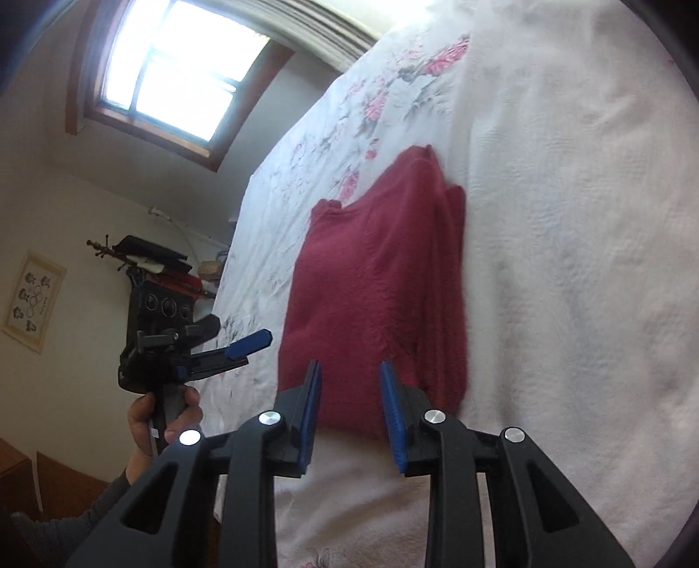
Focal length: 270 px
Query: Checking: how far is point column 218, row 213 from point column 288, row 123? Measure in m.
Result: approx. 1.286 m
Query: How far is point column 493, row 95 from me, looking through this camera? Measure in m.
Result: approx. 0.210 m
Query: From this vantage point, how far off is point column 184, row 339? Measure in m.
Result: approx. 0.183 m
